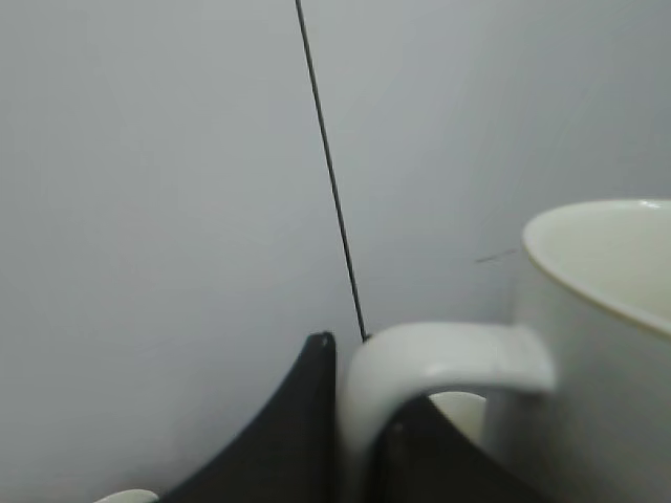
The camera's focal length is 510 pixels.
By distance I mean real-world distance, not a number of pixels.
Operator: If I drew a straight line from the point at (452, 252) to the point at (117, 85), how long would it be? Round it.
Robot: 32 cm
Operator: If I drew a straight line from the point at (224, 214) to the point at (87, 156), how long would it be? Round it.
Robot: 11 cm
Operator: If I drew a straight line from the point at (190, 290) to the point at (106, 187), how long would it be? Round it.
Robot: 11 cm
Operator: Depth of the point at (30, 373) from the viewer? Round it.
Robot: 42 cm
